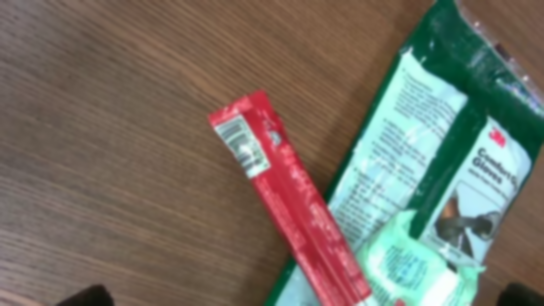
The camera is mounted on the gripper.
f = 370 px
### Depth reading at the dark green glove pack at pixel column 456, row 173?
Roughly 22.3cm.

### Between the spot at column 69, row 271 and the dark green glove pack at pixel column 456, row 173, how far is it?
Roughly 22.0cm.

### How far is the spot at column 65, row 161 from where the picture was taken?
Roughly 18.0cm.

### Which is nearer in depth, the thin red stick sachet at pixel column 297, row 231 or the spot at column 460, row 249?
The thin red stick sachet at pixel column 297, row 231.

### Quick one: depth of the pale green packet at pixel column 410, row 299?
Roughly 19.2cm.

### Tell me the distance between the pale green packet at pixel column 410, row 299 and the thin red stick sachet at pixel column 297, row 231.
Roughly 7.5cm.

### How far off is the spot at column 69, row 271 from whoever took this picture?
Roughly 18.3cm.

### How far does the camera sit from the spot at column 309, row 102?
Roughly 21.0cm.

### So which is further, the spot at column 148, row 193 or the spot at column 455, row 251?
The spot at column 455, row 251.

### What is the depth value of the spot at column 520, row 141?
Roughly 23.7cm.

